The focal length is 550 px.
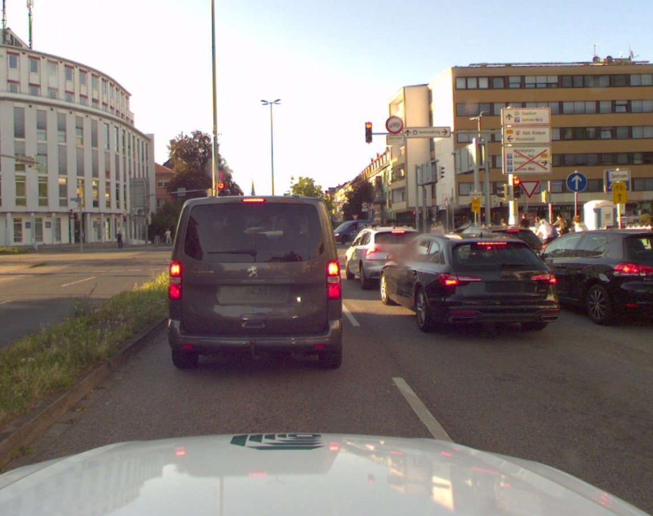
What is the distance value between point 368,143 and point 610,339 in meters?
15.6

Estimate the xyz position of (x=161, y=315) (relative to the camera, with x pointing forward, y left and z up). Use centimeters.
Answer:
(867, 268, -91)

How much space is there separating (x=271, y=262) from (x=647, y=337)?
18.1 feet

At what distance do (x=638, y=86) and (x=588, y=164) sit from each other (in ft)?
32.4

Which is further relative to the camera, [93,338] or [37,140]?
[37,140]

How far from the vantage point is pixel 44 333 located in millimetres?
6924

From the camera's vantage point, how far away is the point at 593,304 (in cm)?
940

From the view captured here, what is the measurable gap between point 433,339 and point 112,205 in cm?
6545

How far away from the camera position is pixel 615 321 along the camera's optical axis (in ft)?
29.6

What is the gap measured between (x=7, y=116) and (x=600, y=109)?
207ft

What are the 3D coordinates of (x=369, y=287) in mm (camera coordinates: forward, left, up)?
(13933, -967, -681)

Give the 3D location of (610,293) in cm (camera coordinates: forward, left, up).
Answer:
(882, -416, -50)

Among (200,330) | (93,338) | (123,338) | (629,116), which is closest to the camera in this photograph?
(200,330)

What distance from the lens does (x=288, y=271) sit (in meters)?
5.60

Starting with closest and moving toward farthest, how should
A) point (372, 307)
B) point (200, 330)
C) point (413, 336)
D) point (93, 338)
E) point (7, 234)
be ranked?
1. point (200, 330)
2. point (93, 338)
3. point (413, 336)
4. point (372, 307)
5. point (7, 234)

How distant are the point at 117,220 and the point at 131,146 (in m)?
10.6

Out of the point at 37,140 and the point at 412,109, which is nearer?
the point at 37,140

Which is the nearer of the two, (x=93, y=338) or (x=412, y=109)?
(x=93, y=338)

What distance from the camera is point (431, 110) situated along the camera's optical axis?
67135mm

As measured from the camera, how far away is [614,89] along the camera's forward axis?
6236cm

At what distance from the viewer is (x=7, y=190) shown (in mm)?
53877

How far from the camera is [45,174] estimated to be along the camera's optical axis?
56.9m

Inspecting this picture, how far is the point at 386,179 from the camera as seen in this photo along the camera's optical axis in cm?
7729
